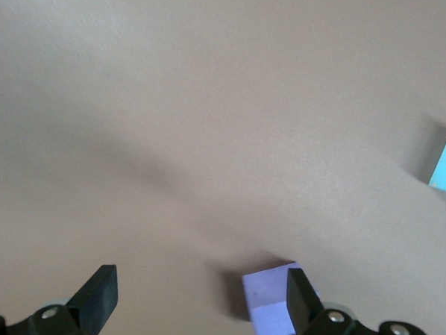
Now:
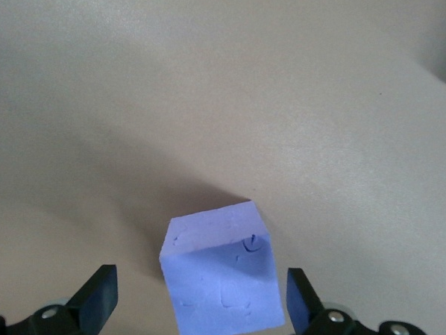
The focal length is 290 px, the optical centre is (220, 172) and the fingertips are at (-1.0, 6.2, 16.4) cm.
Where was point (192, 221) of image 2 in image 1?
[260, 279]
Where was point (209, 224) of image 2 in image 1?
[274, 282]
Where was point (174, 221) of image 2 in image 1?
[246, 278]
